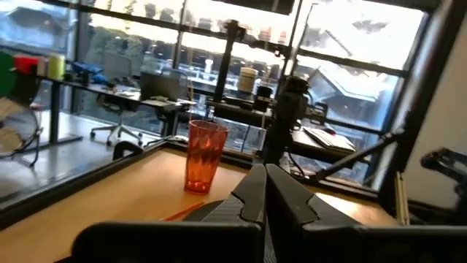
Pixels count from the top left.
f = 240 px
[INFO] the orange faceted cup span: 17.3 cm
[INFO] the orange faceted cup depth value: 51.8 cm
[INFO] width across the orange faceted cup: 7.5 cm
